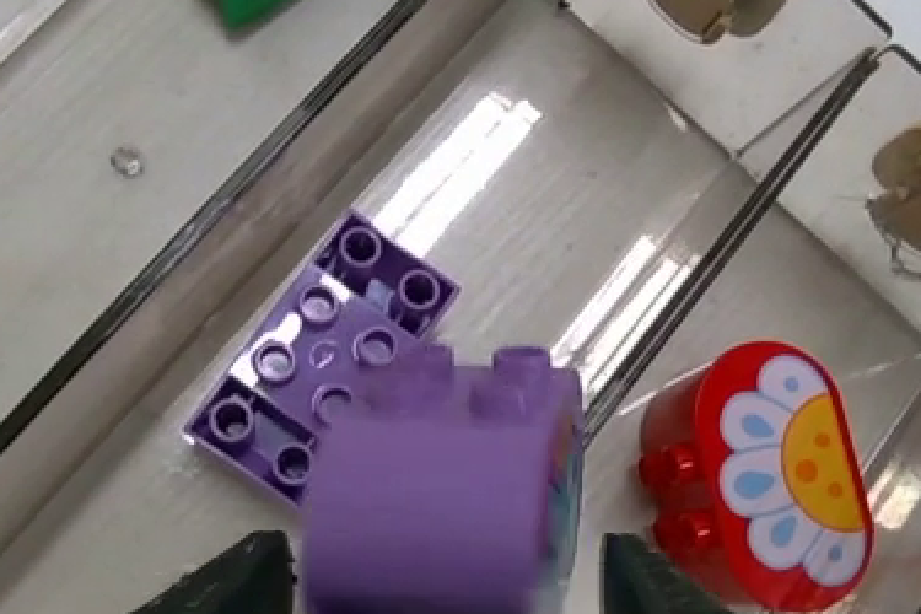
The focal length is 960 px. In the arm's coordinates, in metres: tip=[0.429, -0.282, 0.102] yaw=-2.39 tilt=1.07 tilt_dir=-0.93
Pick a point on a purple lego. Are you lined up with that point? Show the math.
Purple lego: at (445, 485)
Going straight down, the gripper lands at: (438, 553)
Offset right in the picture ≈ -0.002 m
Offset up in the picture ≈ 0.008 m
Picture right, in the arm's axes = (cos(yaw), sin(yaw)) = (cos(-2.39), sin(-2.39)) = (-0.731, -0.683)
Picture up, in the arm's axes = (-sin(yaw), cos(yaw)) = (0.683, -0.731)
Move = offset right · picture right + offset up · picture up = -0.002 · (-0.731, -0.683) + 0.008 · (0.683, -0.731) = (0.007, -0.004) m
New position = tip + move = (0.429, -0.282) + (0.007, -0.004) = (0.436, -0.286) m
Length of the move = √(0.007² + (-0.004)²) = 0.008 m
Lined up (within 0.02 m)? 0.008 < 0.02, so yes
